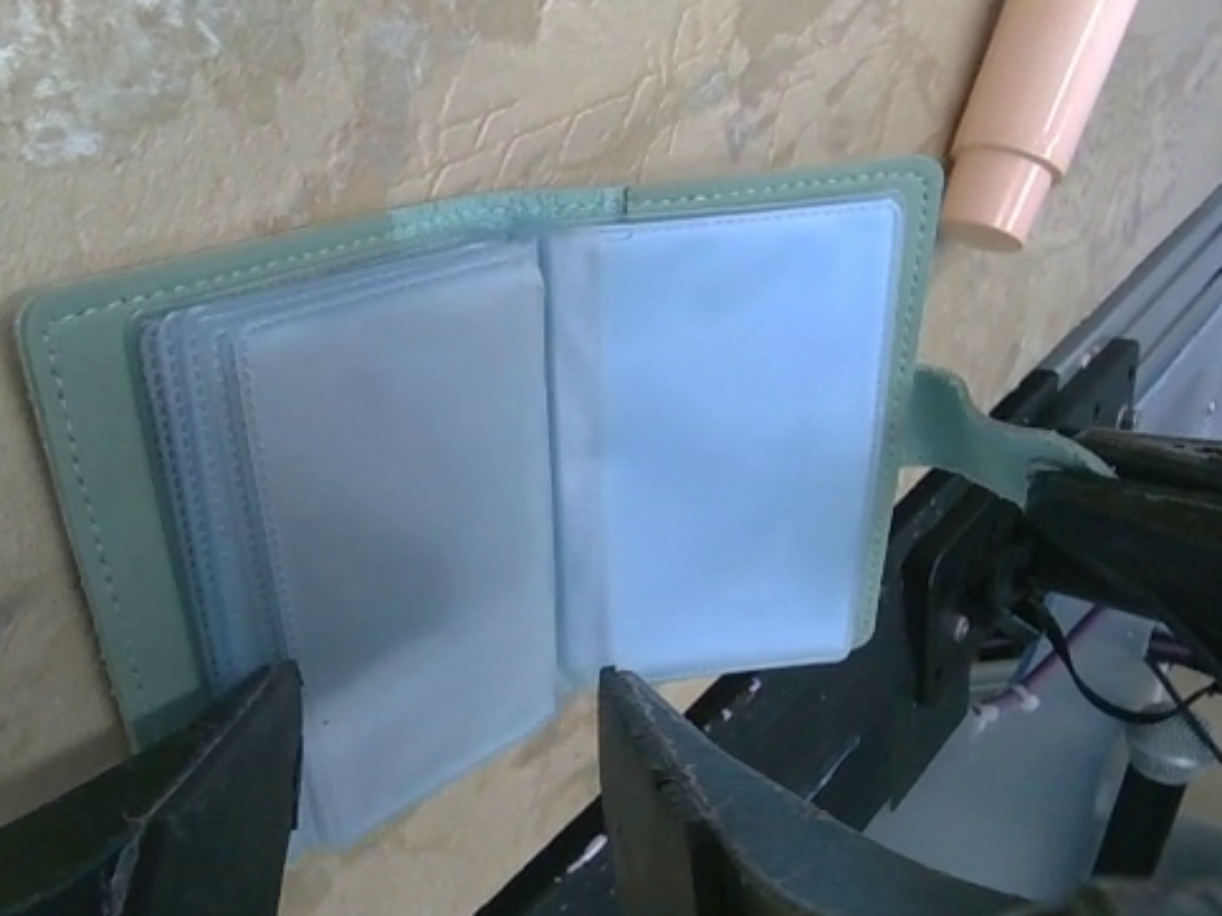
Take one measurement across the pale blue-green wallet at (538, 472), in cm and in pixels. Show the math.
Actual span ≈ 14.1 cm
Endpoints: (90, 595), (915, 369)
Span in pixels = √((915 - 90)² + (595 - 369)²) = 855 px
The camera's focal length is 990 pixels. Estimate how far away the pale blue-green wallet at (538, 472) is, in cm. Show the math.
Depth = focal length × actual span / span in pixels = 990 × 14.1 / 855 = 16.3 cm
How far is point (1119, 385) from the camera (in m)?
0.429
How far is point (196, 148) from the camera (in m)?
0.129
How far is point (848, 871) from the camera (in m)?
0.075
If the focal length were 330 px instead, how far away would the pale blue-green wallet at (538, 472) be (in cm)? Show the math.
Depth = focal length × actual span / span in pixels = 330 × 14.1 / 855 = 5.4 cm
